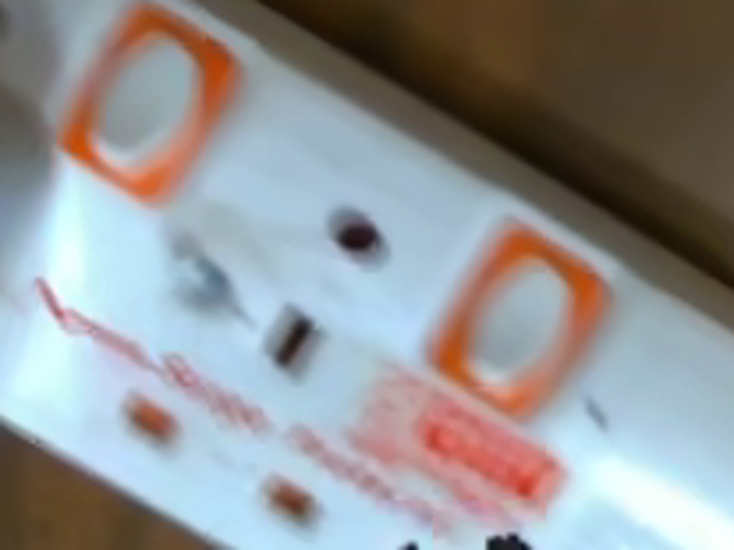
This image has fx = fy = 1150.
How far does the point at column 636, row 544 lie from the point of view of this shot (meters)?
The point at column 636, row 544 sits about 0.158 meters away.

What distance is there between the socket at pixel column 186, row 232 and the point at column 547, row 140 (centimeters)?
Somewhere around 5.2 centimeters.

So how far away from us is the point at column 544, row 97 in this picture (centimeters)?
The camera is 16.0 centimeters from the point at column 544, row 97.

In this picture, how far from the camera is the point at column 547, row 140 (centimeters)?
Looks like 16.2 centimeters.

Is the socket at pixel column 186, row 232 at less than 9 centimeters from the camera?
no

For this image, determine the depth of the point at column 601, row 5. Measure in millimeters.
Close to 154 millimeters.

